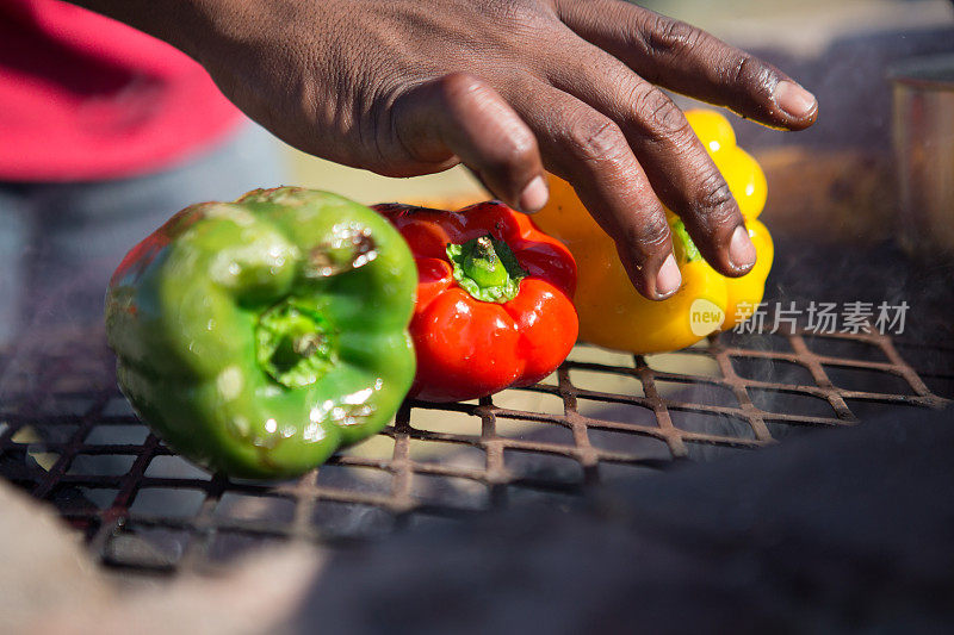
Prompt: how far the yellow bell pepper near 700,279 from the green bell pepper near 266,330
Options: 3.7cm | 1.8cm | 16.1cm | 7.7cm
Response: 16.1cm

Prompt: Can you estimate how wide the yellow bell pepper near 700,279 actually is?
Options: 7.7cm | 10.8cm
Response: 7.7cm

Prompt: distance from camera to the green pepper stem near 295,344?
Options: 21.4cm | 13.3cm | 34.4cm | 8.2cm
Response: 34.4cm

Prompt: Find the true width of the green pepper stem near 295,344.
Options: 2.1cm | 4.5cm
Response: 2.1cm

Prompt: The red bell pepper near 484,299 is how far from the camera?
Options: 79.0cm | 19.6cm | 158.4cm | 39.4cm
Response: 39.4cm

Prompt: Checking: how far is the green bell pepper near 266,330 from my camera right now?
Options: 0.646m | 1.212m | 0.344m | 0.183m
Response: 0.344m

